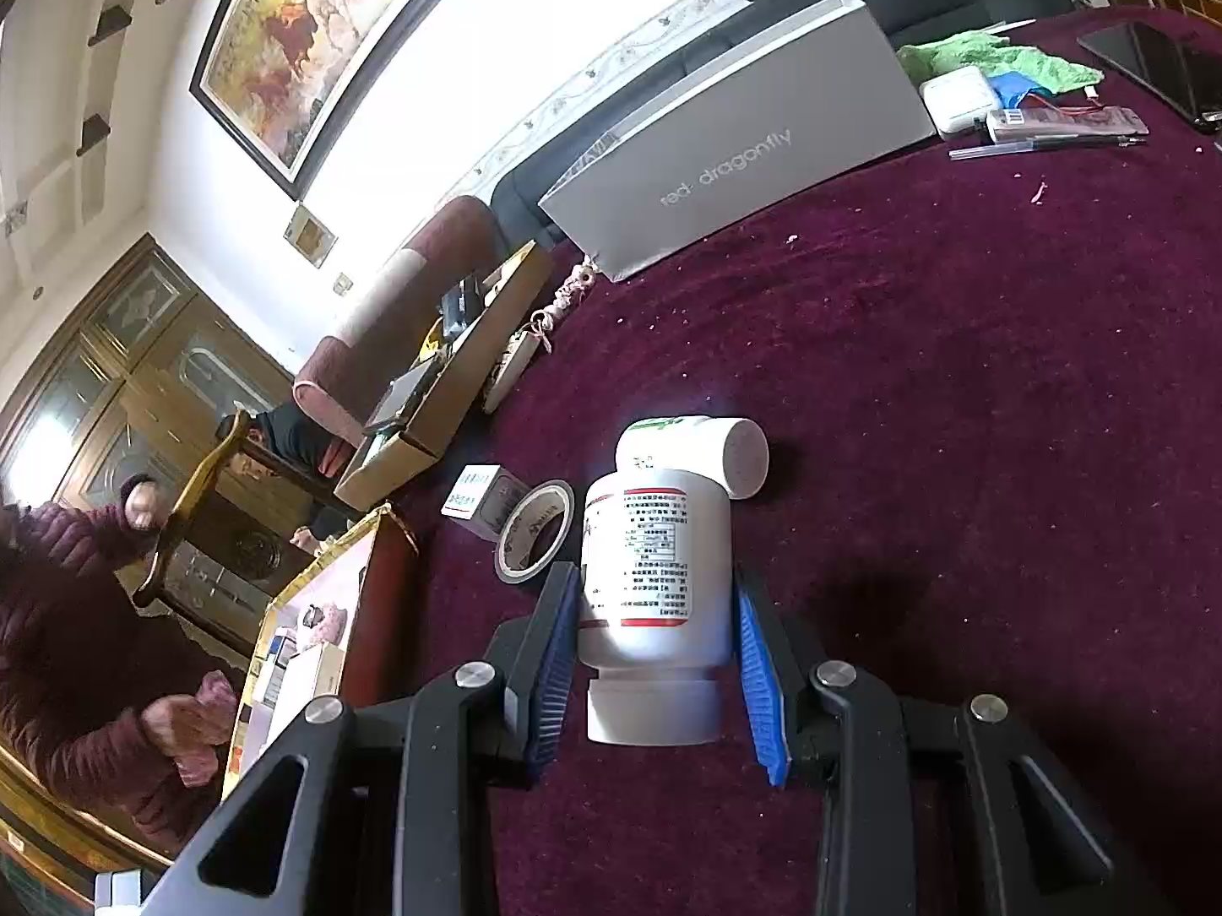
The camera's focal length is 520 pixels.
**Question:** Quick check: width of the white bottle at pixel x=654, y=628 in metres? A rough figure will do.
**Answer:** 0.03

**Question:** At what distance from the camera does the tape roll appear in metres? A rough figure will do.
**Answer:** 0.27

